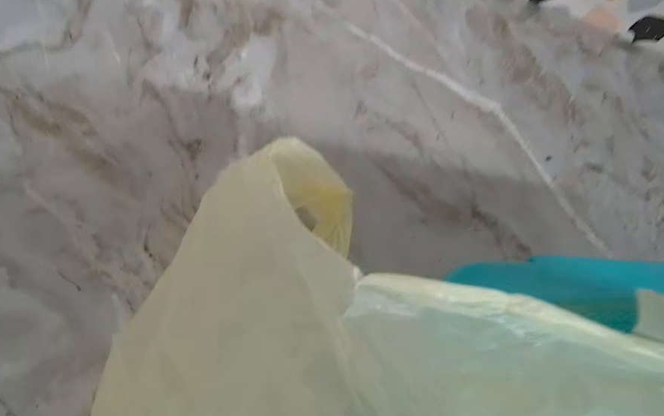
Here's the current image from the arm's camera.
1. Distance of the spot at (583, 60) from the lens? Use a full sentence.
Measured from the camera, the spot at (583, 60) is 21.2 inches away.
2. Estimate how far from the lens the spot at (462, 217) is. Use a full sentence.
As far as I can tell, the spot at (462, 217) is 14.3 inches from the camera.
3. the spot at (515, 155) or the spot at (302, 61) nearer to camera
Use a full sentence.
Of the spot at (515, 155) and the spot at (302, 61), nearest the camera position is the spot at (302, 61).
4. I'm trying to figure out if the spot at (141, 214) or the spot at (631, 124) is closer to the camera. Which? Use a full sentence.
Between the spot at (631, 124) and the spot at (141, 214), the nearer to the camera turns out to be the spot at (141, 214).
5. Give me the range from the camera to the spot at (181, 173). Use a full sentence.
Along the camera's viewing axis, the spot at (181, 173) is 9.9 inches out.
